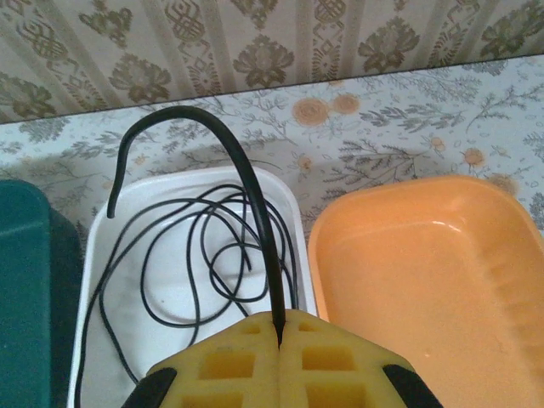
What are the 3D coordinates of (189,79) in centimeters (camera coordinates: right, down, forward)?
(-9.8, -14.3, 38.2)

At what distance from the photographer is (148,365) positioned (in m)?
0.268

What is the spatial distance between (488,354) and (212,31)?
1.238 feet

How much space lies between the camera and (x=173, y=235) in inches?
12.37

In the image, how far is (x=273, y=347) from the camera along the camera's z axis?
0.071m

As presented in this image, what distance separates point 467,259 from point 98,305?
30.4 centimetres

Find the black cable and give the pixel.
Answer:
[184, 110]

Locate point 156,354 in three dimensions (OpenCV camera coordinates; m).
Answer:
(-0.097, 0.124, 0.272)

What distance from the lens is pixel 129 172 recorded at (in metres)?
0.351

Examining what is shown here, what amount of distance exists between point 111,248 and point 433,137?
32.6 cm

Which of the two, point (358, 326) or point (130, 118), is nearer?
point (358, 326)

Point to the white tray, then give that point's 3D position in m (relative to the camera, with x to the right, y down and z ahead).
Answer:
[301, 248], at (0.019, 0.032, 0.237)

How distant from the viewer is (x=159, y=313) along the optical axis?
0.286 metres

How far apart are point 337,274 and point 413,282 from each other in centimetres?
6.4

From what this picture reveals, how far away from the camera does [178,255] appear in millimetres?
306

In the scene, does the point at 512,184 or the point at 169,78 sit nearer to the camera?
the point at 512,184

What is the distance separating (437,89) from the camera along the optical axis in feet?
1.213

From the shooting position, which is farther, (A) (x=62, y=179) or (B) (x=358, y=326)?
(A) (x=62, y=179)

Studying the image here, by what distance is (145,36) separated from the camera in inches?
12.86
